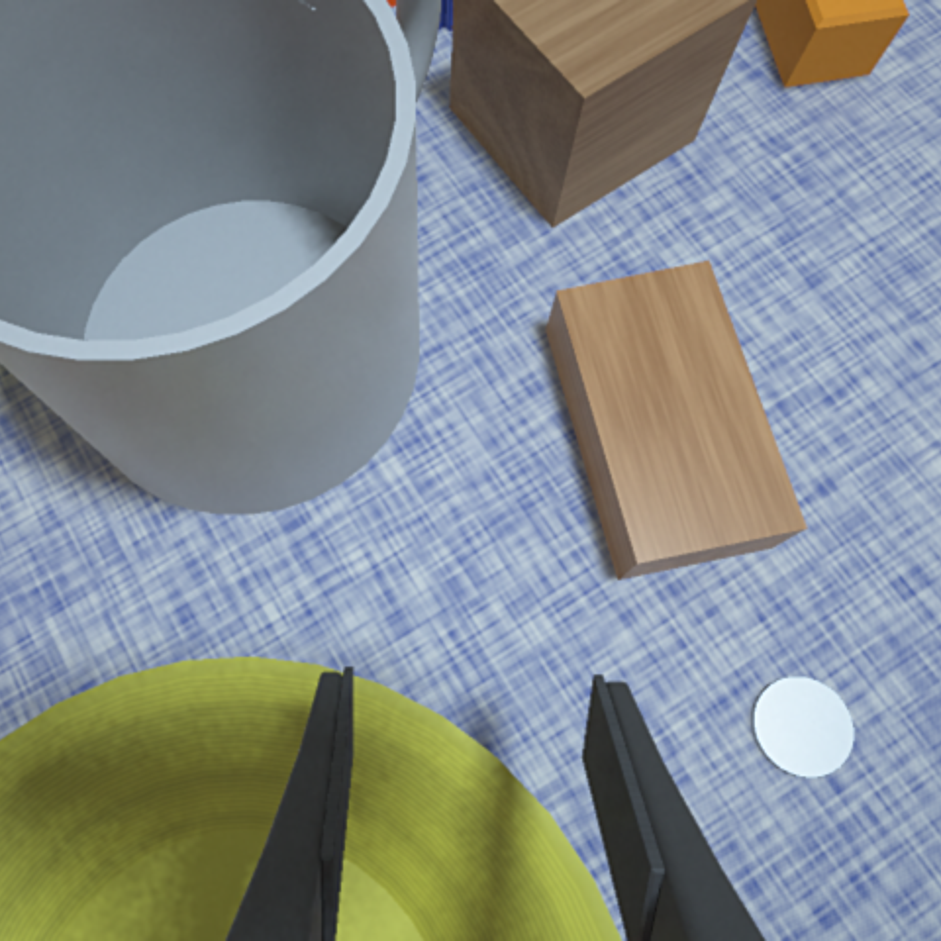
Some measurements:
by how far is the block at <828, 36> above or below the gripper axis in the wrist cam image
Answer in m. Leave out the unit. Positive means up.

0.093

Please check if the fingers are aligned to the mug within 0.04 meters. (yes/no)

no

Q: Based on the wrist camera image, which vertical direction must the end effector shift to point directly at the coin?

down

